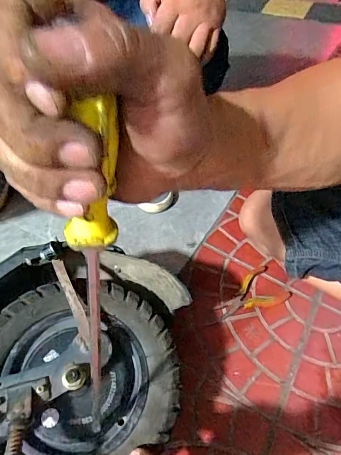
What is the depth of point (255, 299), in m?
0.674
